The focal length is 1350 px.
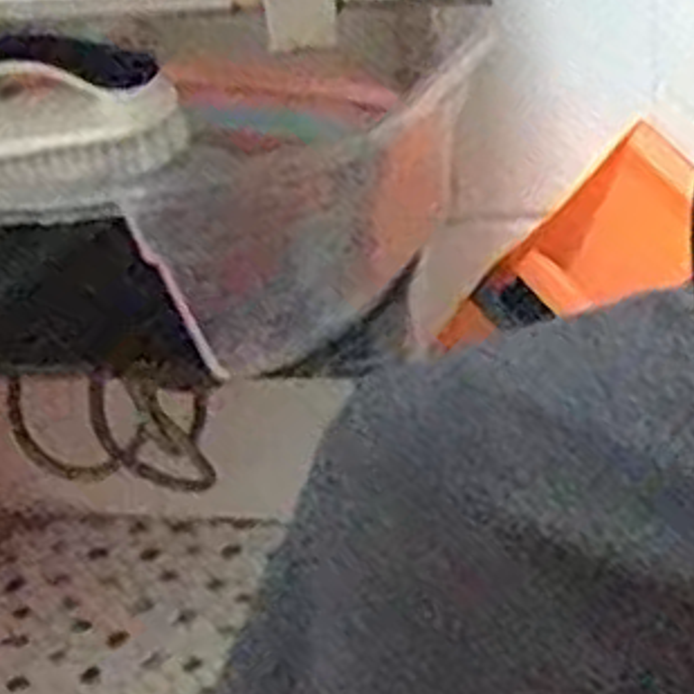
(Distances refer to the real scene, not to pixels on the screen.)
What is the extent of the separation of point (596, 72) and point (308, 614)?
60.6 cm

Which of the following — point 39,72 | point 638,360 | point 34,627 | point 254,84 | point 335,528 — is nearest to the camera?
point 638,360

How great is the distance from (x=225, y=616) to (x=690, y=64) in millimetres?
578

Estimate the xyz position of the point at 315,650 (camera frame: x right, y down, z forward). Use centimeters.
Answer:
(-1.2, 11.4, 51.0)

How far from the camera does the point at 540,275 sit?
1.023 metres

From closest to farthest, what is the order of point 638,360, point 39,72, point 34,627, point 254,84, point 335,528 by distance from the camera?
point 638,360 → point 335,528 → point 39,72 → point 254,84 → point 34,627

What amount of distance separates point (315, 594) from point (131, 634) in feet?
2.112

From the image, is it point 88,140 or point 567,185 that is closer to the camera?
point 88,140

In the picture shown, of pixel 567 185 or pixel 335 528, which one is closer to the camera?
pixel 335 528

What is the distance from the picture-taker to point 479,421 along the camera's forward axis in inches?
17.79

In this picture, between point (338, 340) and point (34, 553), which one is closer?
point (338, 340)

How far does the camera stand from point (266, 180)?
2.210 feet

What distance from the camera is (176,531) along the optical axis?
1.251m

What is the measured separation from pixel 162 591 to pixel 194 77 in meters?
0.590

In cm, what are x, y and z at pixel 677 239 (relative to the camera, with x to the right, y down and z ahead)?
(26.6, -8.7, 108.2)

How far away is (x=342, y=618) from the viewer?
1.630 feet

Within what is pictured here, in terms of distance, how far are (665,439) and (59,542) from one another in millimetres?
885

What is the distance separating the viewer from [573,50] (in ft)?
3.211

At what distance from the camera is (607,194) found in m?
1.040

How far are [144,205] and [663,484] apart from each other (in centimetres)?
29.9

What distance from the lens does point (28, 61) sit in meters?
0.625

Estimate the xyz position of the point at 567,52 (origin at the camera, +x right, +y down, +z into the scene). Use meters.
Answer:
(0.160, -0.213, 0.978)

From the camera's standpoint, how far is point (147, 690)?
1.055 meters
